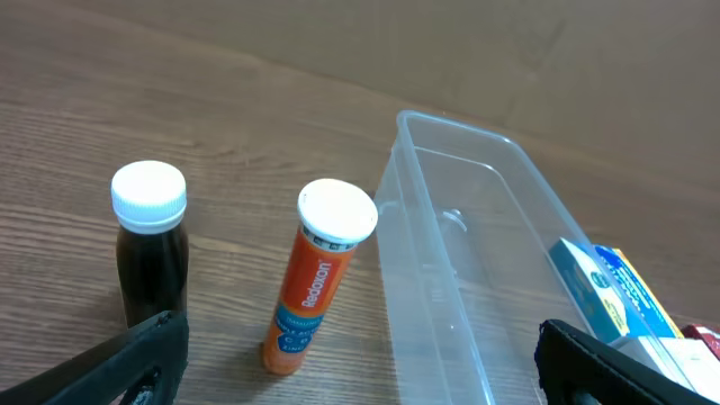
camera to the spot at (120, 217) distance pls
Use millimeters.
~155 mm
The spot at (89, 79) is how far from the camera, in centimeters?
~38 cm
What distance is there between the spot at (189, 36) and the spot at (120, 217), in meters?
~0.48 m
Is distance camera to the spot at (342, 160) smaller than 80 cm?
yes
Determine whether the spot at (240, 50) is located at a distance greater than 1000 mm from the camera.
no
